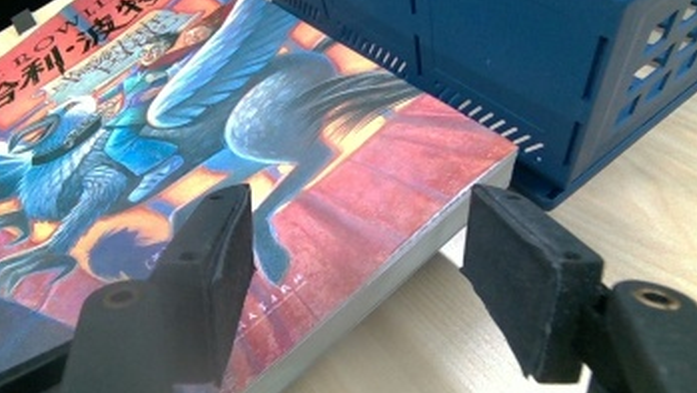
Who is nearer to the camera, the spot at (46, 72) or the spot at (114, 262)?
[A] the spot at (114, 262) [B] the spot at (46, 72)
[A] the spot at (114, 262)
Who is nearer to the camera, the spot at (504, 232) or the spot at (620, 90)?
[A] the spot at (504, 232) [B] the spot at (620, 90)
[A] the spot at (504, 232)
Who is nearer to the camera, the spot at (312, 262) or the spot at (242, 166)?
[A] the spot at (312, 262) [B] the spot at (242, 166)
[A] the spot at (312, 262)
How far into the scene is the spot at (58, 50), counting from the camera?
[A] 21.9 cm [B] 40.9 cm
[A] 21.9 cm
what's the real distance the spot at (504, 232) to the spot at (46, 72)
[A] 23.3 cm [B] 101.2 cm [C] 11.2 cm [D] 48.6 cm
[A] 23.3 cm
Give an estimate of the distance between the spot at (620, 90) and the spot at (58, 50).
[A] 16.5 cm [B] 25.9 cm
[B] 25.9 cm
